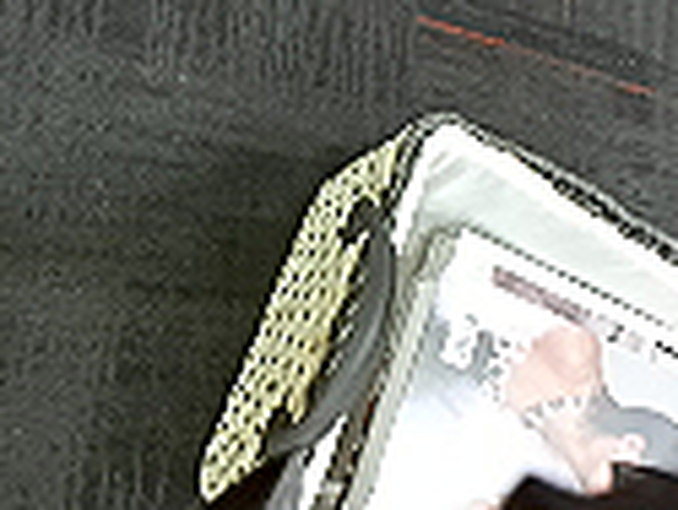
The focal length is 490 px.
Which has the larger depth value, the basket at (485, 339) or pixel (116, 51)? pixel (116, 51)
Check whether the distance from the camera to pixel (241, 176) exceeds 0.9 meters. no
